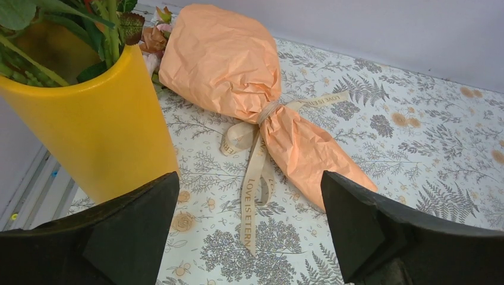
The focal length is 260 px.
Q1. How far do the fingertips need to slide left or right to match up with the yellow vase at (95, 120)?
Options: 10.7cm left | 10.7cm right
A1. 10.7cm left

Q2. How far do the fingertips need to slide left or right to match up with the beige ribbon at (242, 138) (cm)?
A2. 1.9cm left

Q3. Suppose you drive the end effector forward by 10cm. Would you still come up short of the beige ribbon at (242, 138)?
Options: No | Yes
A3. Yes

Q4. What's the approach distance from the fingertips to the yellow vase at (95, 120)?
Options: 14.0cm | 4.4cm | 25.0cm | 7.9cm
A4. 4.4cm

